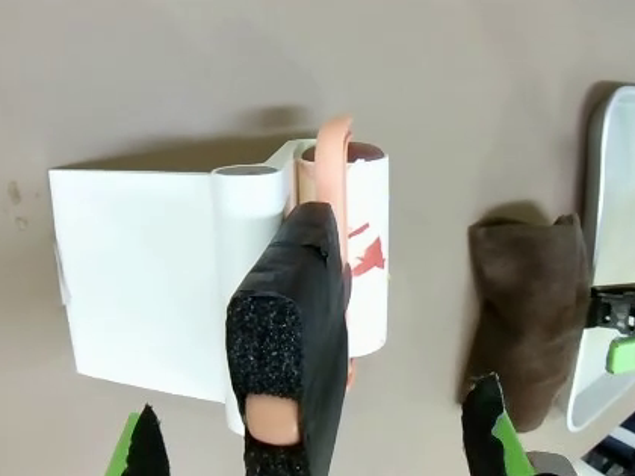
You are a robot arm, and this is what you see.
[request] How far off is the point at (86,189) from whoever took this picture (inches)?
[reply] ~8.7 in
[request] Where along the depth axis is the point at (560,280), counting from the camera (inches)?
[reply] ~15.7 in
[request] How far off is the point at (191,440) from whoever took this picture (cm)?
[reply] ~30.1 cm
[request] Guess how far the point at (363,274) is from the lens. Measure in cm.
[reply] ~25.4 cm
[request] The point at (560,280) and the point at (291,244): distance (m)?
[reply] ~0.316 m
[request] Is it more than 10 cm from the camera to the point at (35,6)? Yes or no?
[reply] yes
